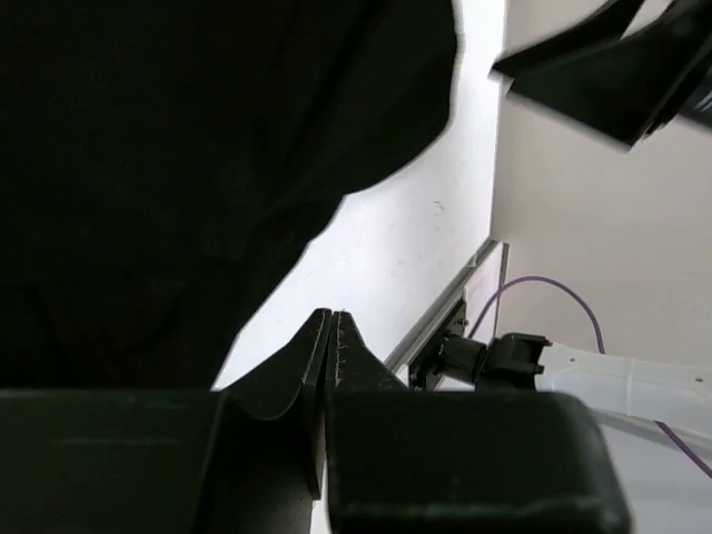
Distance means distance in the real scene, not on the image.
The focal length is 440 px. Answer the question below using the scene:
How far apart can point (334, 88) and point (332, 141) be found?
0.035 meters

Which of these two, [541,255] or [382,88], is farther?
[541,255]

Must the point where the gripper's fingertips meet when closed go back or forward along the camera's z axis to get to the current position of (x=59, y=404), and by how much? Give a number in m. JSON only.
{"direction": "back", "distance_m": 0.115}

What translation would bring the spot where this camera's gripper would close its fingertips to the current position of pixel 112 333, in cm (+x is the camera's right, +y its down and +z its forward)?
(-10.8, 1.3, 6.0)

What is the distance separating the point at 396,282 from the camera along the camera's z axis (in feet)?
1.587

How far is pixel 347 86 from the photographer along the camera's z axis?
11.73 inches

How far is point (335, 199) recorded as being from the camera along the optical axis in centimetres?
33.3

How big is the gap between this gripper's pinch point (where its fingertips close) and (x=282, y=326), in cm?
18.6

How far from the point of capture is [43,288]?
183 millimetres

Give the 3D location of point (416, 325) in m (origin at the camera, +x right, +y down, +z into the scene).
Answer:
(0.089, 0.070, 0.563)

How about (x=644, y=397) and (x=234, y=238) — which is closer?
(x=234, y=238)

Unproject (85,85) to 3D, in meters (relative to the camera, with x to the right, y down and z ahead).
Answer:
(-0.109, -0.077, 0.179)

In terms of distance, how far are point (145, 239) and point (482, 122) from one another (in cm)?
52.3

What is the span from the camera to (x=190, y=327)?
241 millimetres

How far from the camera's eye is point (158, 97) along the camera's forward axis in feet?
0.673

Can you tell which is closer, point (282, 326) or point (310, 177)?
point (310, 177)

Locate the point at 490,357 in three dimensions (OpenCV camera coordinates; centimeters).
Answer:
(19.2, 11.6, 58.6)

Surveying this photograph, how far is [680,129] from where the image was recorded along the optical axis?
60.9 centimetres

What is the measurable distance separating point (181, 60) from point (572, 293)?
2.554ft

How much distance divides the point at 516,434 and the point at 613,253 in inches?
32.47

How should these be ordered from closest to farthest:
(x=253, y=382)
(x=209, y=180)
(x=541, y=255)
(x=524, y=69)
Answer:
(x=253, y=382) → (x=209, y=180) → (x=524, y=69) → (x=541, y=255)

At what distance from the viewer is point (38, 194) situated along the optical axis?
0.173 meters

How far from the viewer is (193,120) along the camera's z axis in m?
0.221

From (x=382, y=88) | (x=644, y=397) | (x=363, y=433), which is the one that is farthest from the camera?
(x=644, y=397)

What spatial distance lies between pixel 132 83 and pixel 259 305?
0.151 metres

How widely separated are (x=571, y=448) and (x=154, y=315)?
224 millimetres

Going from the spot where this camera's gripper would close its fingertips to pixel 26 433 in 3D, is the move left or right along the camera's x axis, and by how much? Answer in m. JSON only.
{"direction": "left", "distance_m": 0.019}
